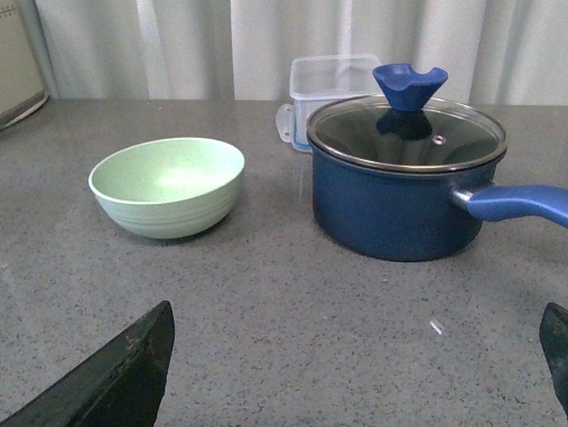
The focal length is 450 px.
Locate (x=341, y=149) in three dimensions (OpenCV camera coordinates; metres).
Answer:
(0.045, -0.049, 0.344)

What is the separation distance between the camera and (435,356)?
280 mm

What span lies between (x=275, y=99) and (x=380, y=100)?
0.364 meters

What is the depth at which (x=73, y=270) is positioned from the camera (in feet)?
1.227

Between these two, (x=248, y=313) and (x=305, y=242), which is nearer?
(x=248, y=313)

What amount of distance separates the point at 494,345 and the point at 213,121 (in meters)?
0.511

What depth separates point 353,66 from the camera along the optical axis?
0.716m

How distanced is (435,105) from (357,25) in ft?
1.096

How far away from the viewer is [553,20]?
0.646 meters

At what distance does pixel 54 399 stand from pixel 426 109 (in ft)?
1.269

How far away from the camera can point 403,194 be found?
1.072 ft

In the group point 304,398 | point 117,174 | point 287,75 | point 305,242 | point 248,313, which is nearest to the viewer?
point 304,398

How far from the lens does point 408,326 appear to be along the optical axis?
304 mm

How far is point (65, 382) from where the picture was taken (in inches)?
2.95

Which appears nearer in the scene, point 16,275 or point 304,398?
point 304,398

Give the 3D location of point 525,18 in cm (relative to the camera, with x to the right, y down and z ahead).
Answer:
(37.3, -30.1, 66.0)

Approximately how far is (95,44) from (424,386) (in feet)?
2.391

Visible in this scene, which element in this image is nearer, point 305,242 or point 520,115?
point 305,242

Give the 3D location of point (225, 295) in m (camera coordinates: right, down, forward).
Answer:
(-0.043, 0.062, 0.340)

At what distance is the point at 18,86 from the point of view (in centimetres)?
69.1

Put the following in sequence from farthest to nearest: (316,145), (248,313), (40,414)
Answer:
(316,145) → (248,313) → (40,414)

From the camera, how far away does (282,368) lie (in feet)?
0.917

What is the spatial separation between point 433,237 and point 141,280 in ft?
0.765
